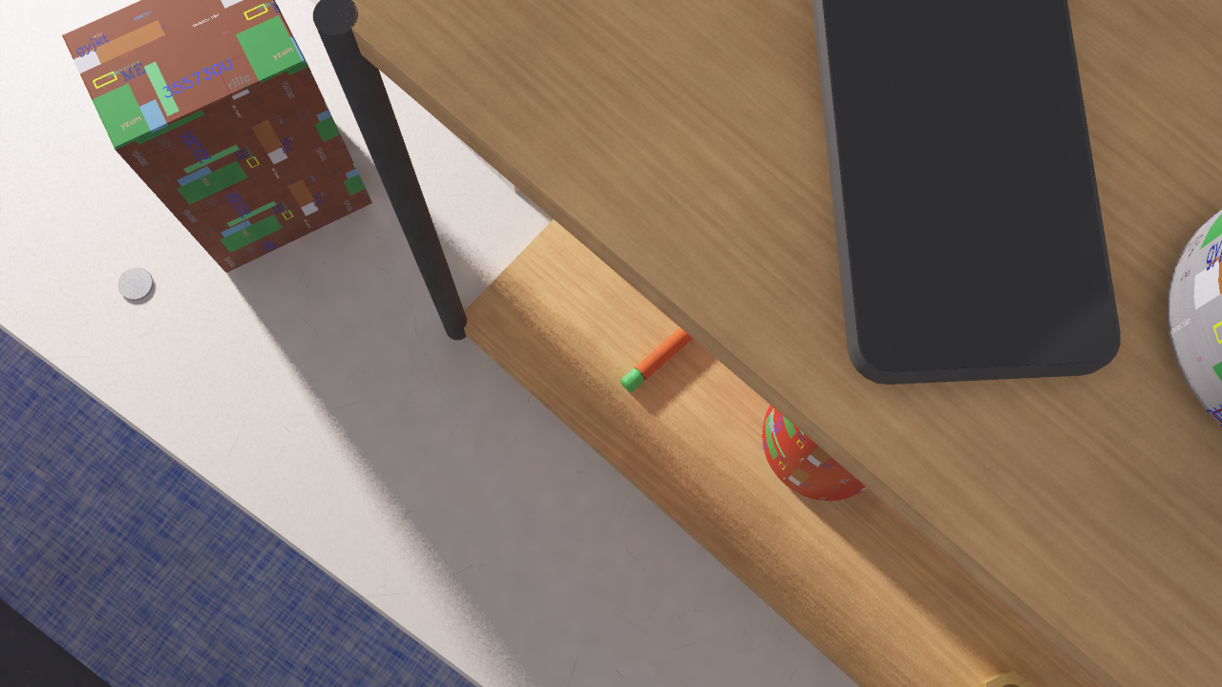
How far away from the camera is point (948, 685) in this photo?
627 mm

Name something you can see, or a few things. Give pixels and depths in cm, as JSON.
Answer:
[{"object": "coin", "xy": [136, 283], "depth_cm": 69.0}]

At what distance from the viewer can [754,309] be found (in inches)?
13.51

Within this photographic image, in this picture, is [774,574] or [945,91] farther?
[774,574]

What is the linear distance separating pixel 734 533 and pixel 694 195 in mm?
327

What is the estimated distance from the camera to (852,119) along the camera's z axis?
1.145 feet

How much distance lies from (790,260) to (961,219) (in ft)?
0.155

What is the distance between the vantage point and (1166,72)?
0.363 metres

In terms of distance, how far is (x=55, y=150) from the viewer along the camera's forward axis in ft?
2.336

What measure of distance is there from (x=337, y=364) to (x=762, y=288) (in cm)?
38.7

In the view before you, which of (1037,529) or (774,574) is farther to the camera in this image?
(774,574)

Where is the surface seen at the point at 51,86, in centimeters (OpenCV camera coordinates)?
(-31.9, -14.7, 72.2)

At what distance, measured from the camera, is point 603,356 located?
2.193 ft

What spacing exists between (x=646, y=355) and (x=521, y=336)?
67 mm

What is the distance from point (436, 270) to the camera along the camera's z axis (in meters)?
0.572

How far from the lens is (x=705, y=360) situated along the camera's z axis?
2.194 feet

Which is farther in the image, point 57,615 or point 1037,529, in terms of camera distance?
point 57,615

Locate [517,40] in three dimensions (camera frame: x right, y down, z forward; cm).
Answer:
(-2.7, -8.7, 36.3)
